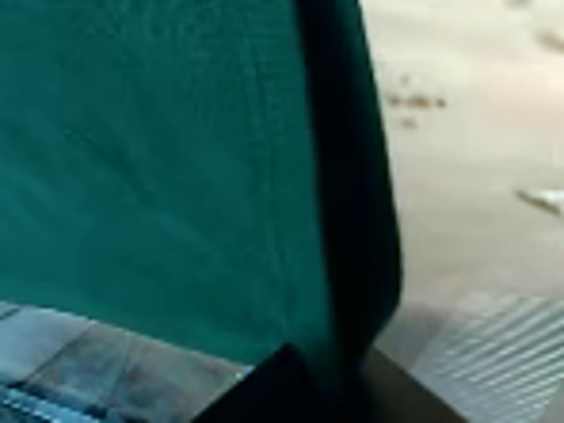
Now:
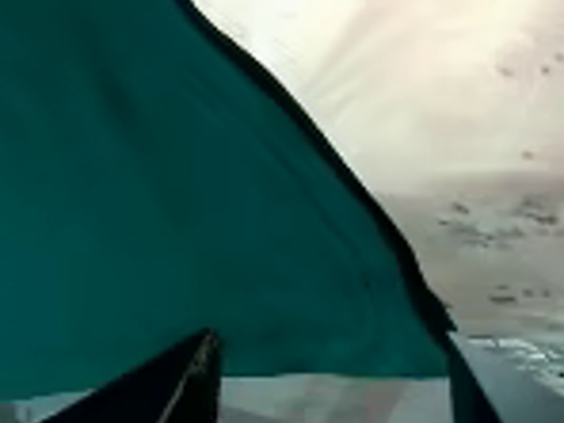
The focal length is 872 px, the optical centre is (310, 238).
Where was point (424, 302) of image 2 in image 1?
moved
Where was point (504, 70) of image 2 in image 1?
out of view
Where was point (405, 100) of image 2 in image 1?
out of view
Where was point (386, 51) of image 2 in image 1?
out of view
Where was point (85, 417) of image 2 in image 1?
on the gripper
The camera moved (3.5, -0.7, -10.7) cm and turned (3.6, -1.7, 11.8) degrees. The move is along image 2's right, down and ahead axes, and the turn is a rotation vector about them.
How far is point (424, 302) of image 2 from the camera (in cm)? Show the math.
In image 1: it moved, so can't triangulate
Depth ≈ 27.2 cm
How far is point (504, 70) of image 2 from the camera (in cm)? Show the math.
In image 1: out of view, so can't triangulate
Depth ≈ 21.0 cm
